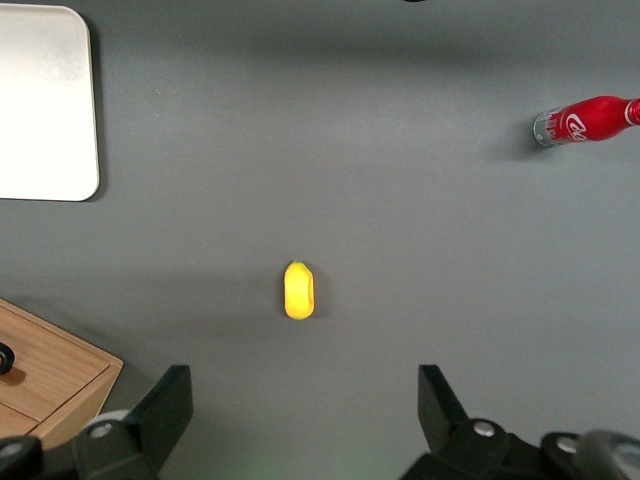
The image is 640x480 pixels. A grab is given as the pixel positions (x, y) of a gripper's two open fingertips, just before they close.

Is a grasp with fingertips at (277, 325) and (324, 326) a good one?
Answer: No

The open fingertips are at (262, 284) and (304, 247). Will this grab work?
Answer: No

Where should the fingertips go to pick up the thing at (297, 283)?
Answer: [[279, 288], [318, 288]]

